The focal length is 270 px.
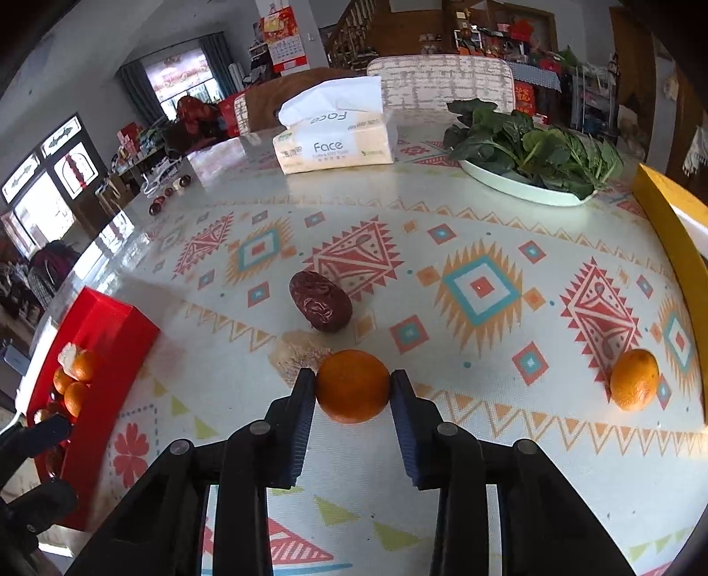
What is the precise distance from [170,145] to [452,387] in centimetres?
380.4

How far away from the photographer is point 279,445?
7.0 centimetres

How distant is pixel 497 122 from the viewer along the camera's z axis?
186 millimetres

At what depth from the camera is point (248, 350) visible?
16.5 centimetres

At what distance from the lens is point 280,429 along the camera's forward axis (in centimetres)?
7.6

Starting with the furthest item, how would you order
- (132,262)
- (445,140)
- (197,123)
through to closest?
(197,123)
(132,262)
(445,140)

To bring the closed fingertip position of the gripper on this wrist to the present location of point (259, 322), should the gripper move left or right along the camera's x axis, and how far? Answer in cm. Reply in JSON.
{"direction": "left", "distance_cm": 6.2}

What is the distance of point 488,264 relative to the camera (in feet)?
0.54

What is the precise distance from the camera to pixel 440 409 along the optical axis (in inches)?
4.67

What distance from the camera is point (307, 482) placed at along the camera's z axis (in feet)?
0.36

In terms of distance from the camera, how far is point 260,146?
468 millimetres

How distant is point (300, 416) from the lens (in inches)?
3.35

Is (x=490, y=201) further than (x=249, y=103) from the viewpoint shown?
No

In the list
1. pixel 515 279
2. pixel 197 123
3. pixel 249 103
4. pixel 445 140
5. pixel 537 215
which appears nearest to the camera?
pixel 515 279

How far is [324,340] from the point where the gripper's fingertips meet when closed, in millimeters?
37

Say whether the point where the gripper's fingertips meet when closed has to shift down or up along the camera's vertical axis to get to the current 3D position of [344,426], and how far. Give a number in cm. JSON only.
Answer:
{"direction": "down", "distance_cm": 2.3}

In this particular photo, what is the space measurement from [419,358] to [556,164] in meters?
0.19

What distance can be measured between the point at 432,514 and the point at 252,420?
4.14 inches

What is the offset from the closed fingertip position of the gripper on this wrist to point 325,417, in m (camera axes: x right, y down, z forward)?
(-0.013, 0.020, 0.000)

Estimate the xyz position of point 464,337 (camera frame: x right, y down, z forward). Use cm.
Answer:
(6.2, 1.7, 13.8)

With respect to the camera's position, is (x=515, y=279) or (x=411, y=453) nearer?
(x=411, y=453)

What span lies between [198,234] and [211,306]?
5.62 inches

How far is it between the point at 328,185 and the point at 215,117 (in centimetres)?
369.4

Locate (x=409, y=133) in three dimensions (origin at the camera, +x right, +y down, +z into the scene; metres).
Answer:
(0.088, -0.257, 0.340)

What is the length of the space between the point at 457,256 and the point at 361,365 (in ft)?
0.36

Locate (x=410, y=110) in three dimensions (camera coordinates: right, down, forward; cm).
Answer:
(12.1, -38.8, 42.9)

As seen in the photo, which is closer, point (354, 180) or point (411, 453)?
point (411, 453)
